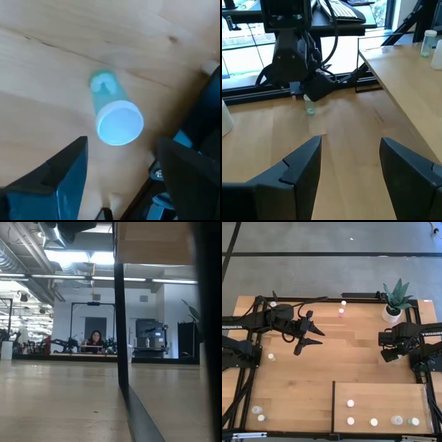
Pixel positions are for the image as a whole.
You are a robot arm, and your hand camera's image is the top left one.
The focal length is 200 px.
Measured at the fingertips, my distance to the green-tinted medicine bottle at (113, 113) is 1.8 cm.
